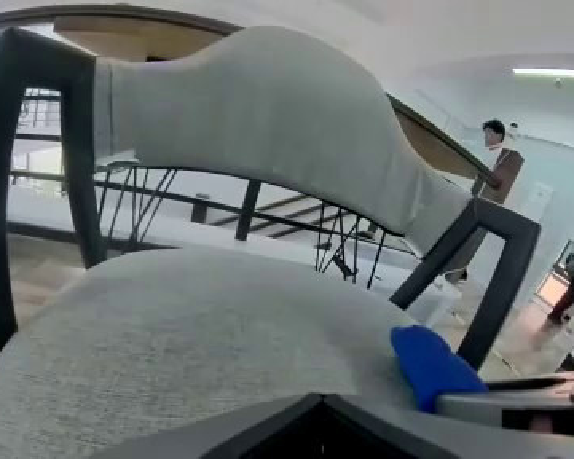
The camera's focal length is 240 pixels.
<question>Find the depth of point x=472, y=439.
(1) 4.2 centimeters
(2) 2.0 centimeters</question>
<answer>(1) 4.2 centimeters</answer>
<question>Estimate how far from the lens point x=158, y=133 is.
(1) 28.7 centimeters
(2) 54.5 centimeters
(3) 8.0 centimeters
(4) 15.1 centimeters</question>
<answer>(1) 28.7 centimeters</answer>
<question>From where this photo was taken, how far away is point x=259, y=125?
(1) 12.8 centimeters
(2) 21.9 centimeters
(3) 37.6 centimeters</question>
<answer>(3) 37.6 centimeters</answer>
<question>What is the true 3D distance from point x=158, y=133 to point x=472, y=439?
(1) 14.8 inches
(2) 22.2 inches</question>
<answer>(1) 14.8 inches</answer>
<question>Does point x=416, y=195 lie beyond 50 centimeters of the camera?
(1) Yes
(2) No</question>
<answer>(2) No</answer>
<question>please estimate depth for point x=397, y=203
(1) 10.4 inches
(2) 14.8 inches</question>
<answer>(2) 14.8 inches</answer>
